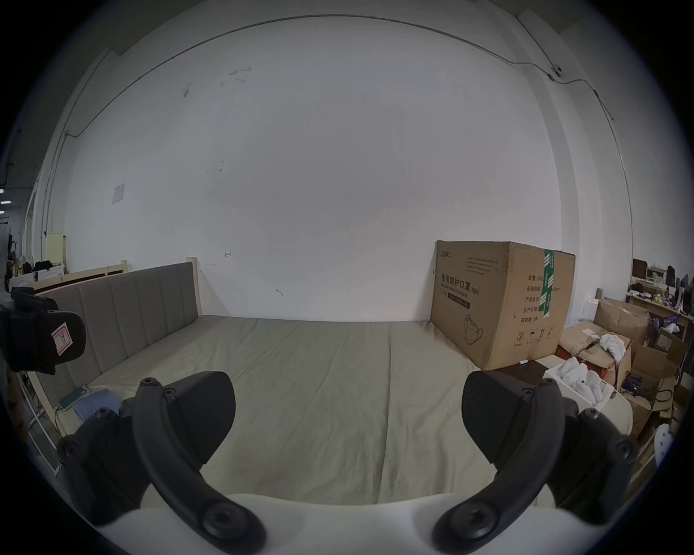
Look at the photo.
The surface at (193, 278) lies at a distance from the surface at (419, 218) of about 1441 mm.
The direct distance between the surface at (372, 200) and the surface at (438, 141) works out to 618 mm.
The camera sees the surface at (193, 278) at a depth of 1070 mm.
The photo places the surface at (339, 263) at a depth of 1152 mm.
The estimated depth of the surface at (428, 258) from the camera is 1163 mm.
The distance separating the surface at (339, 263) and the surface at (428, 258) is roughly 528 mm.
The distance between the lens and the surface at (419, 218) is 1122 mm.
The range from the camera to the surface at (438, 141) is 1031 mm.
